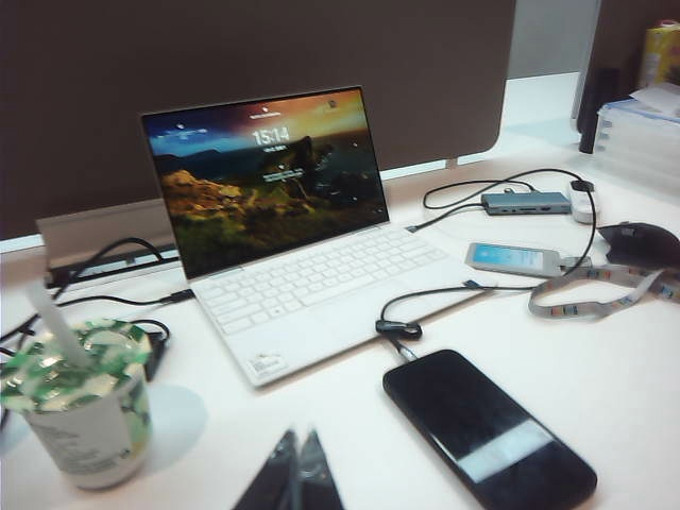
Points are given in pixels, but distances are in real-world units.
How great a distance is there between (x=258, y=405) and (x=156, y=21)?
50.8 centimetres

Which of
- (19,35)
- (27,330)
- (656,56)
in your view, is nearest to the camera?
(27,330)

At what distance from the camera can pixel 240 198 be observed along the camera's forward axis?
1.966 ft

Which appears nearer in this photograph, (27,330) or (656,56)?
(27,330)

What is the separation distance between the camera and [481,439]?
0.35m

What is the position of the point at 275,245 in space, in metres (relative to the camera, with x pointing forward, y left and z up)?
(0.623, 0.095, 0.013)

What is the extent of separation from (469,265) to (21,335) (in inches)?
19.62

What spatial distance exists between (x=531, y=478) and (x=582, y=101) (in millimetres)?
882

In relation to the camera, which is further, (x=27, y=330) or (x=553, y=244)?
(x=553, y=244)

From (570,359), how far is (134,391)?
1.196 feet

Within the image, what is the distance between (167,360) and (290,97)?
0.36 meters

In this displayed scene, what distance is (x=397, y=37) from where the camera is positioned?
30.22 inches

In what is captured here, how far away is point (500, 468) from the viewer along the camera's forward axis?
1.090 ft

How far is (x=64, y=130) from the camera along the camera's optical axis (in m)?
0.63

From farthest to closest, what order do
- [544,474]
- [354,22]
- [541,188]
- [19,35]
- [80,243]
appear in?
[541,188] → [354,22] → [80,243] → [19,35] → [544,474]

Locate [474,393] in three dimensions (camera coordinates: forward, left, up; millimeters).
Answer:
(393, -102, -112)

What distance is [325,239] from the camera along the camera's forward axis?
2.156ft

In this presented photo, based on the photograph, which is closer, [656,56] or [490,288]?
[490,288]

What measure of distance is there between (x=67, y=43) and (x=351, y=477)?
59.5cm

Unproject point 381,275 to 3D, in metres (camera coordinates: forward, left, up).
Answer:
(0.571, -0.039, -0.023)

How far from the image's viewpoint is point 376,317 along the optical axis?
19.62 inches

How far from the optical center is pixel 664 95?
2.678 ft

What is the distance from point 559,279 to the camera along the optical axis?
0.55 meters
